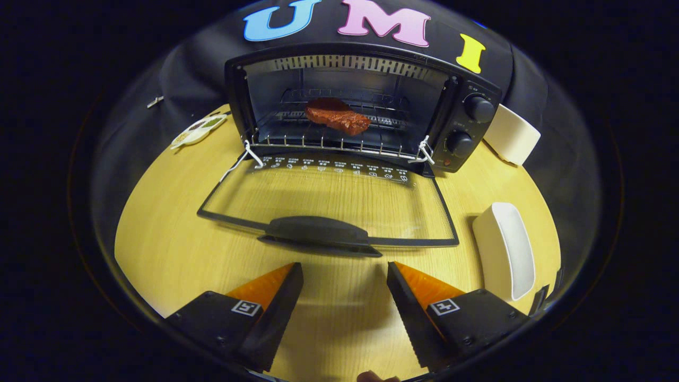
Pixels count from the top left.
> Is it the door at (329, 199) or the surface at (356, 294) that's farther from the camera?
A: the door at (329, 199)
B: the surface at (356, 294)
A
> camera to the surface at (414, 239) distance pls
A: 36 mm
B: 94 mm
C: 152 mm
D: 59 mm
C
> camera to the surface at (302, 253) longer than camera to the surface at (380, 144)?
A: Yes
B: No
B
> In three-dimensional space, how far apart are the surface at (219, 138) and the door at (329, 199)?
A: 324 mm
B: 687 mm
A
